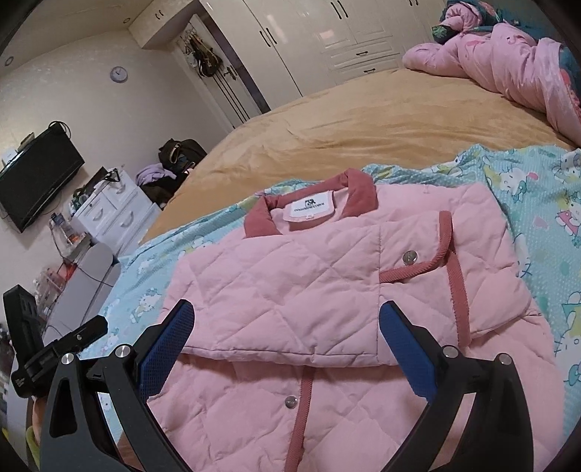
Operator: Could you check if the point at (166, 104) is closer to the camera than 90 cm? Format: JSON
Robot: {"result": false}
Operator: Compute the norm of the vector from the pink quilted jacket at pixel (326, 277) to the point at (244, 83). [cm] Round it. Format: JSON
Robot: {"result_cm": 279}
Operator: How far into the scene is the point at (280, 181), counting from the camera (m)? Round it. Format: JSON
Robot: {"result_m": 0.56}
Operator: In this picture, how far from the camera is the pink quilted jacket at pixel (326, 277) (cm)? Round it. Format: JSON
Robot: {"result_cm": 22}
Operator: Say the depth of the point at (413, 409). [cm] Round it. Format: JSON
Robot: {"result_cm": 13}
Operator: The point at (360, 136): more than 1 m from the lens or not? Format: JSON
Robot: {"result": false}
